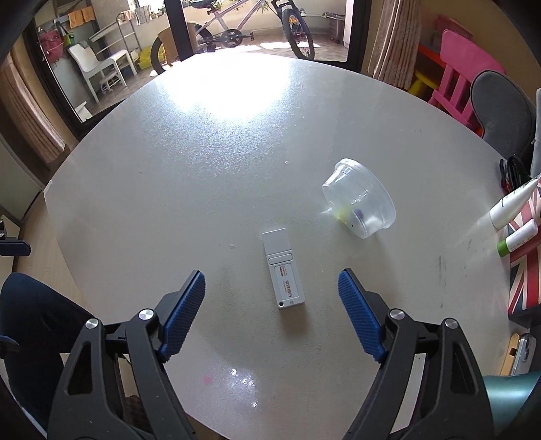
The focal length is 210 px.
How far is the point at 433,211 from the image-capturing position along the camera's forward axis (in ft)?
0.542

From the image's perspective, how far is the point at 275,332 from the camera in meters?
0.131

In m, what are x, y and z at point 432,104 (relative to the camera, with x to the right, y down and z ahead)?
(0.843, -0.604, 0.709)

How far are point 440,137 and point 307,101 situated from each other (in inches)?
8.37

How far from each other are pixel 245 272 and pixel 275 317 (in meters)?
0.040

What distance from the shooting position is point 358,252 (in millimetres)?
154

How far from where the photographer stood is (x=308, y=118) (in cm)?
23.5

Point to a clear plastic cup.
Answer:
(359,202)

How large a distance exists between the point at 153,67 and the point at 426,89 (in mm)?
1936

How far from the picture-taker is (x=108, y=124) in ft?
0.982

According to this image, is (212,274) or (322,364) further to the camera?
(212,274)

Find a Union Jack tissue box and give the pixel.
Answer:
(527, 260)

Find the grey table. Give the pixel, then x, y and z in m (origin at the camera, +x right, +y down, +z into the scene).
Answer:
[189, 162], at (-0.089, -0.063, 0.211)

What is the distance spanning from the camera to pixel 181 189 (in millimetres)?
194

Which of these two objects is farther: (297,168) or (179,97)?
(179,97)

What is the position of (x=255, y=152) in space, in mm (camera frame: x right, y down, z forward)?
(-15, -71, 210)

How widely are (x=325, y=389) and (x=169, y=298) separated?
121 mm

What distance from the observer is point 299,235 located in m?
0.164

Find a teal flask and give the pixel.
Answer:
[507,396]

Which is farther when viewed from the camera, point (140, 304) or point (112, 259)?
point (112, 259)

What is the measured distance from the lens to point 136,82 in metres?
1.616
